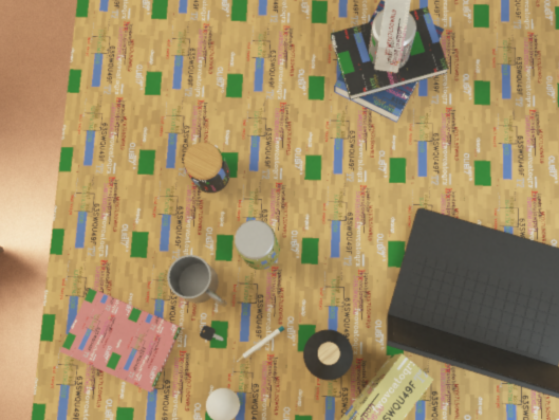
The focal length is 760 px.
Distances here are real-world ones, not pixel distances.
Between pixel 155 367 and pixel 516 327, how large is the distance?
63.2 cm

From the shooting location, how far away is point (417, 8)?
4.574 feet

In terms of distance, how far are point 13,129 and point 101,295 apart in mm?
1217

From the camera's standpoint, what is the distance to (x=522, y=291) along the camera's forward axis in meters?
1.319

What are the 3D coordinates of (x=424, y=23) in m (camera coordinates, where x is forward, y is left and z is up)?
(1.386, -0.267, 0.343)

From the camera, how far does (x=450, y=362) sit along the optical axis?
1.130 metres

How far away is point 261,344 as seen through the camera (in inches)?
52.41

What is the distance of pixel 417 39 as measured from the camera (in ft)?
4.530

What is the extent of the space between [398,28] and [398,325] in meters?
0.484

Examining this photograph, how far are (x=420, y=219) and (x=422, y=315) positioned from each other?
172 mm

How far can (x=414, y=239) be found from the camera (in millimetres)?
1349

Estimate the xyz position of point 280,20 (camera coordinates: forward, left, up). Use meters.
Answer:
(1.462, -0.002, 0.366)

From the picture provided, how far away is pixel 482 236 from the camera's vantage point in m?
1.344

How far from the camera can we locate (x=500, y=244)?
1.339 metres

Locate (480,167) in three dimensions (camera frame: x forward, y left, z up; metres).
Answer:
(1.382, -0.370, 0.078)

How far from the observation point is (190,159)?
1.302 m
